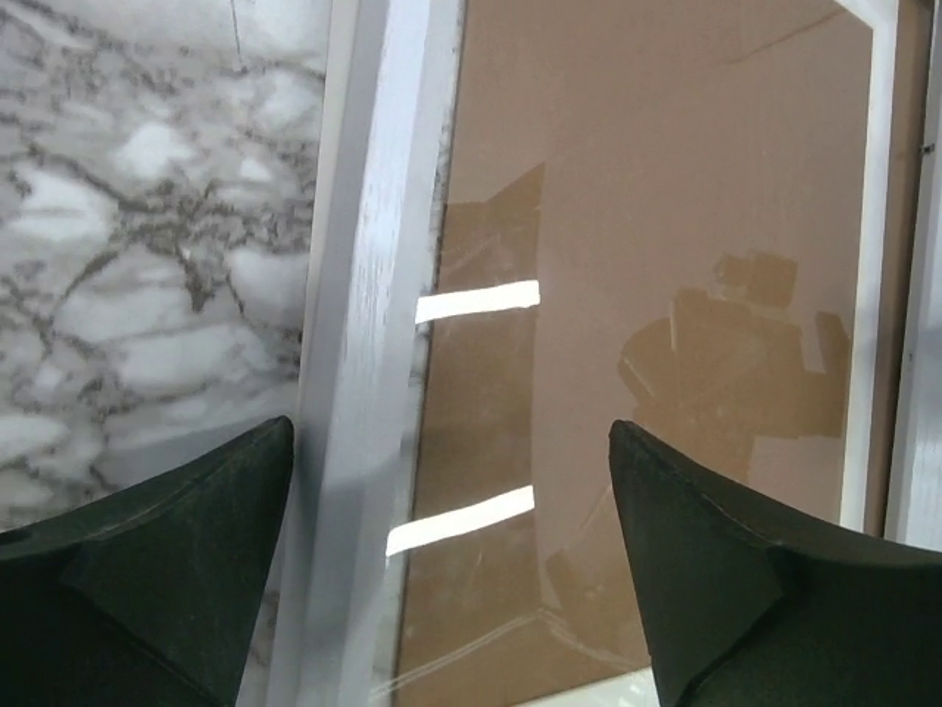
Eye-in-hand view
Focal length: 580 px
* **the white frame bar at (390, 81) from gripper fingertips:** 98 millimetres.
